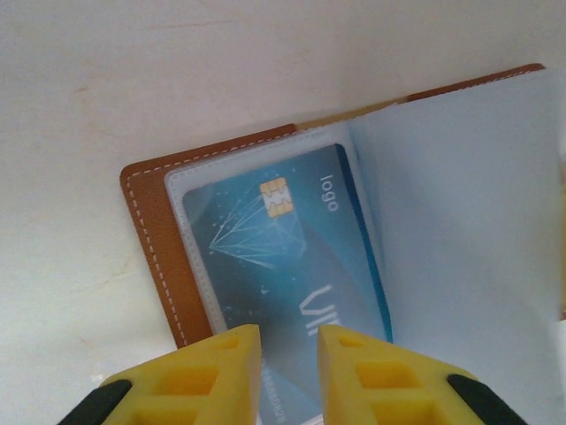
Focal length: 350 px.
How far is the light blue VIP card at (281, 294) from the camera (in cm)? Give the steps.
Physical size ≈ 5.5 cm
Endpoints: (221, 314), (375, 265)
Size in pixels = √((375 - 221)² + (314 - 265)²) = 162 px
Depth = focal length · physical size / size in pixels = 350 · 5.5 / 162 = 11.9 cm
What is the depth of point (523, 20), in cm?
13.5
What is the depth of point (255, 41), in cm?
11.4
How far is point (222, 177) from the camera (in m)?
0.109
